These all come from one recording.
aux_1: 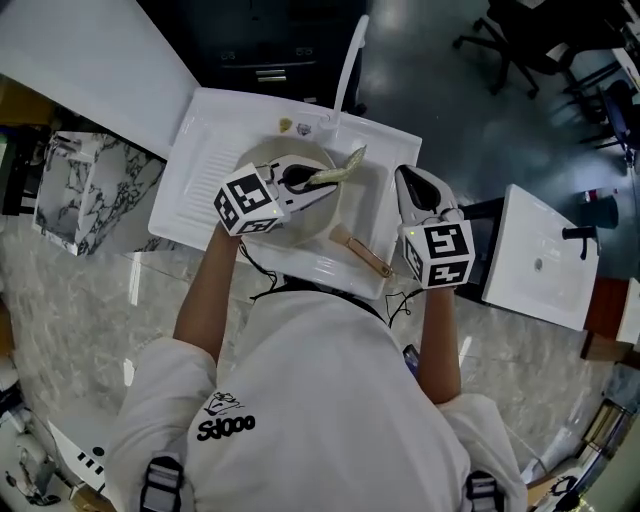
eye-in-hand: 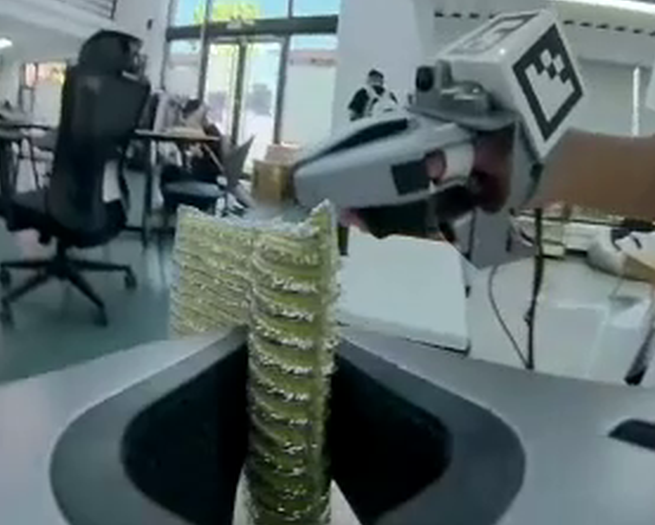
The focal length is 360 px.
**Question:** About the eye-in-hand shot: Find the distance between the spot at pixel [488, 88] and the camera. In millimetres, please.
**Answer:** 194

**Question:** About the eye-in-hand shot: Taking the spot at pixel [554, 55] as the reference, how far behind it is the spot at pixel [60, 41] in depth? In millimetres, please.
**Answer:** 3730

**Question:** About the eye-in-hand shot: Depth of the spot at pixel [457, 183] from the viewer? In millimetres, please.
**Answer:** 222

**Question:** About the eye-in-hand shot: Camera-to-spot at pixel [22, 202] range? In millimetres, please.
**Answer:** 1022

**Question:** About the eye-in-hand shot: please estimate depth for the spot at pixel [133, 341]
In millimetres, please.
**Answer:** 1260

